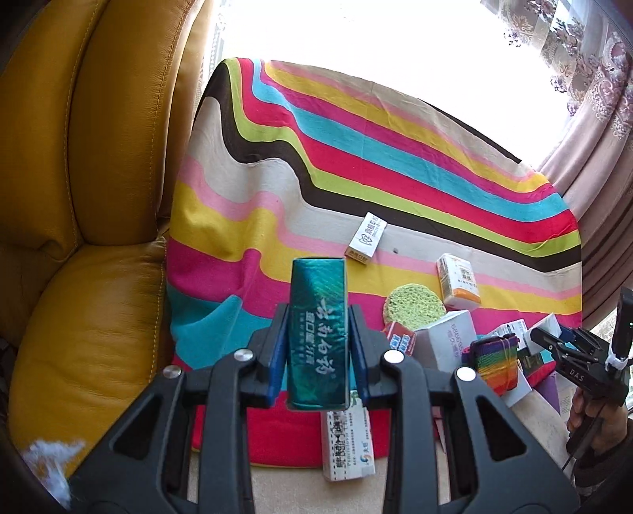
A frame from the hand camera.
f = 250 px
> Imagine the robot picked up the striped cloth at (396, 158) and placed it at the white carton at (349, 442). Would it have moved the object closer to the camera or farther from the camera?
closer
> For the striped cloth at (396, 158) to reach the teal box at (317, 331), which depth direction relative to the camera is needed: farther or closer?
closer
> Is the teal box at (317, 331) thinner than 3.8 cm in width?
yes
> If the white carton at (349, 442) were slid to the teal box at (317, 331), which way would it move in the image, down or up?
up
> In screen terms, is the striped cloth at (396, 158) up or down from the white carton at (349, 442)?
up
